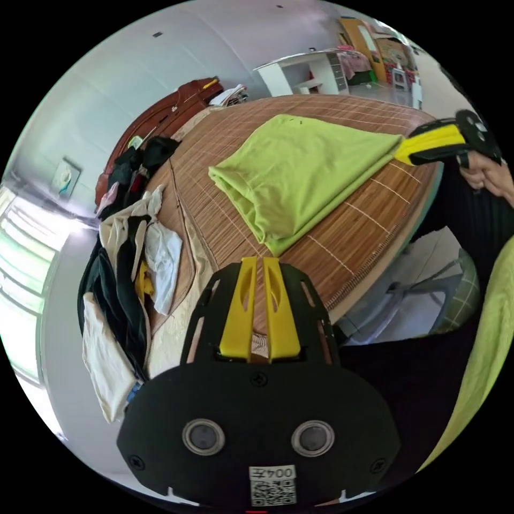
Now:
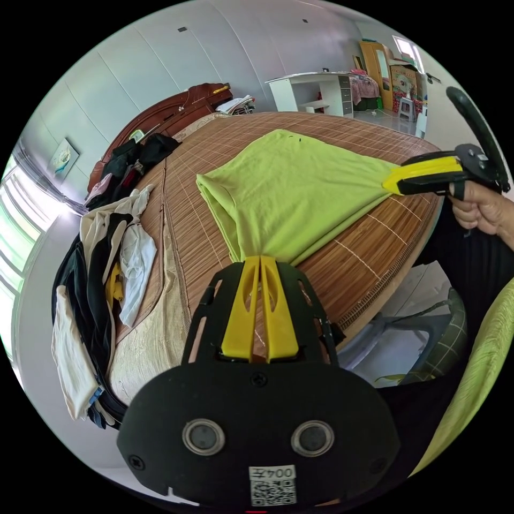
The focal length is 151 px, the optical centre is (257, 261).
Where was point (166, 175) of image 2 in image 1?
[174, 174]
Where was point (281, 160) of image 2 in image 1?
[286, 143]
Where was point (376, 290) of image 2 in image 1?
[386, 242]
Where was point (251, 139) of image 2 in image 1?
[253, 127]
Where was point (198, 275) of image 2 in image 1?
[229, 253]
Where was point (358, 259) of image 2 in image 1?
[368, 217]
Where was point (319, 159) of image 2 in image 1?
[322, 137]
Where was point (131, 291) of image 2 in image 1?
[162, 283]
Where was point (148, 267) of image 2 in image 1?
[176, 258]
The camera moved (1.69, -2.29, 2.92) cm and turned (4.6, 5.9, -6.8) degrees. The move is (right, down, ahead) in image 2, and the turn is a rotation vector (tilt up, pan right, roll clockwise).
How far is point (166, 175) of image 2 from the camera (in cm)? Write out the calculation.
Match in image 1: (174, 174)
Lens distortion: too large to triangulate
Estimated depth ≈ 65.9 cm
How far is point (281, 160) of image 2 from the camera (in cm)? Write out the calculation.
Match in image 1: (286, 143)
Lens distortion: too large to triangulate
Estimated depth ≈ 30.7 cm
